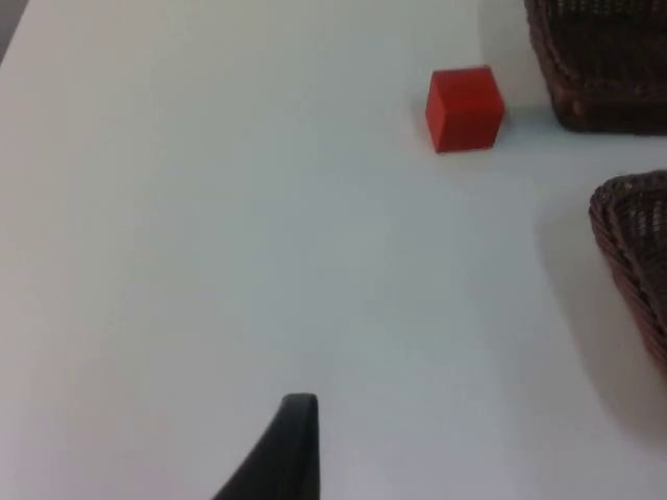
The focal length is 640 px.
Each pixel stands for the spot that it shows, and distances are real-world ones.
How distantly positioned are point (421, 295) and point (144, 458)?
217 mm

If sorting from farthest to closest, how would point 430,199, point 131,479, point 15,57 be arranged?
point 15,57 > point 430,199 > point 131,479

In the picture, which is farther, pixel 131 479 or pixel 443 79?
pixel 443 79

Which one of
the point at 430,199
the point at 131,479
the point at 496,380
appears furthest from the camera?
the point at 430,199

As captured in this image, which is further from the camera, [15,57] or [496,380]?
[15,57]

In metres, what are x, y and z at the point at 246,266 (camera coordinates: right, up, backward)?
(-0.068, -0.003, -0.478)

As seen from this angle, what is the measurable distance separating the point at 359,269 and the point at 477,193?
122 mm

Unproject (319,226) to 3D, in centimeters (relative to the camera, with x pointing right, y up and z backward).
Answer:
(-1.4, 2.8, -49.9)

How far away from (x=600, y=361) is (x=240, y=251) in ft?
0.88

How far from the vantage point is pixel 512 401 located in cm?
42.3

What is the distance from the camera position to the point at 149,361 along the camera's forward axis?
43.6cm

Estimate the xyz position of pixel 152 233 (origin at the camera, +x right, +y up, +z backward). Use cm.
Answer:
(-14.2, 2.2, -49.3)

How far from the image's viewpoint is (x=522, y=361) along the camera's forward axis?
43.9 centimetres

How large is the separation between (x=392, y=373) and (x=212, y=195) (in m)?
0.21

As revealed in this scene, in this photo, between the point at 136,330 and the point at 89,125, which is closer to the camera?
the point at 136,330

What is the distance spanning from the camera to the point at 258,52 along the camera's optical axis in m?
0.61

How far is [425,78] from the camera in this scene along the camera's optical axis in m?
0.59

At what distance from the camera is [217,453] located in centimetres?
40.3

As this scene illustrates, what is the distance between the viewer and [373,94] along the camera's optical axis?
0.58 metres

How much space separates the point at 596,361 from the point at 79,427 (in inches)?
13.55

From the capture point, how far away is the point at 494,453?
15.94 inches

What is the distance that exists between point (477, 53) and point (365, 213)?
22.1cm

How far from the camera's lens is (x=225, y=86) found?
58.4 cm
